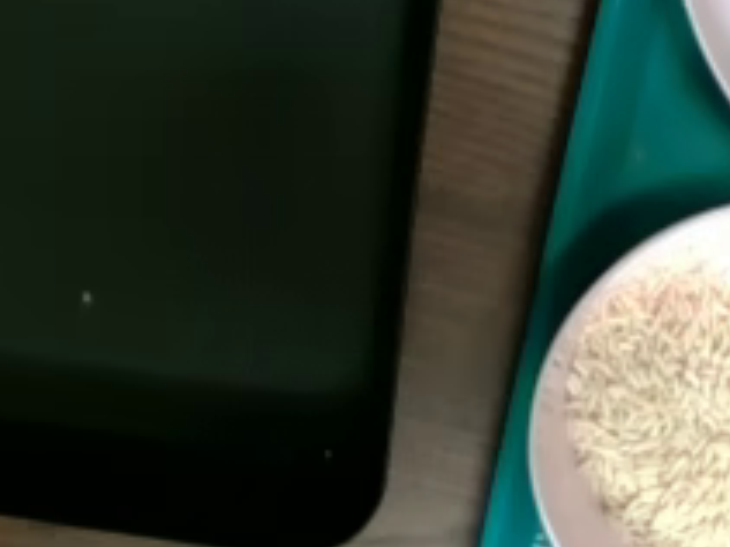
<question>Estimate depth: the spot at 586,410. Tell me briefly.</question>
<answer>Roughly 30.1 cm.</answer>
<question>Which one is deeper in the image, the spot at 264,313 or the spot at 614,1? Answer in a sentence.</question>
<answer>I'd go with the spot at 264,313.</answer>
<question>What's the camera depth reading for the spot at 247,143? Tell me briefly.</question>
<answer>Estimated at 30.9 cm.</answer>
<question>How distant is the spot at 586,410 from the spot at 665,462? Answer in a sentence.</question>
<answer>They're about 2.4 cm apart.</answer>
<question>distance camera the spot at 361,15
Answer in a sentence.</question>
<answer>Its depth is about 29.6 cm.</answer>
